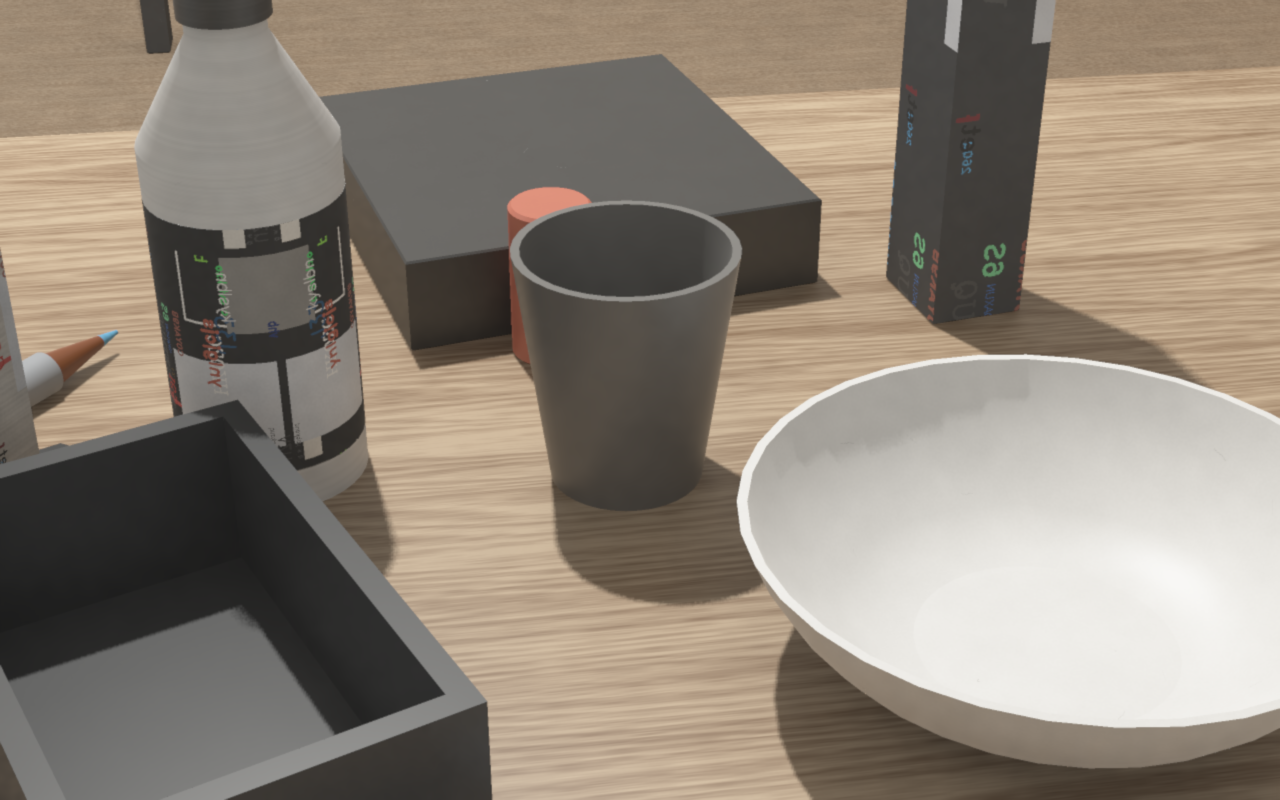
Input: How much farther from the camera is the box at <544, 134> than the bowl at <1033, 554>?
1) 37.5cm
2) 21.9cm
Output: 2) 21.9cm
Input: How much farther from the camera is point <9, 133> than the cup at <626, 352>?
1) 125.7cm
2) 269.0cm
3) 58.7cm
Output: 2) 269.0cm
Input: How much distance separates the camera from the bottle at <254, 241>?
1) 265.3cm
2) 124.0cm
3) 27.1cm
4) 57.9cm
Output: 4) 57.9cm
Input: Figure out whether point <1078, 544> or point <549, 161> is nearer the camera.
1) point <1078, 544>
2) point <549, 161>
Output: 1) point <1078, 544>
